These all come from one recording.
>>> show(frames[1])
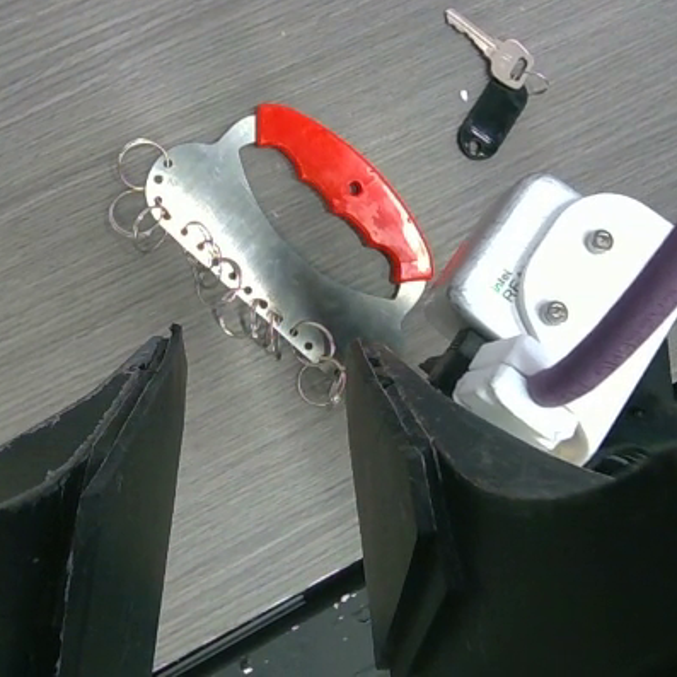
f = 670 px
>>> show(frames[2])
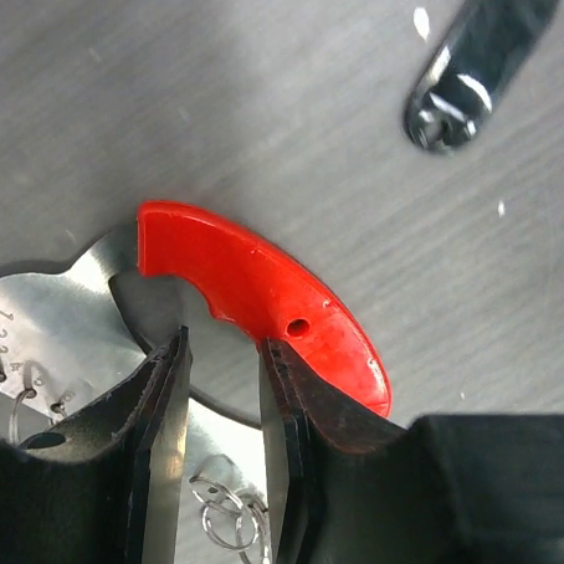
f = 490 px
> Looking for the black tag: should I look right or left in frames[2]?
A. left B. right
B
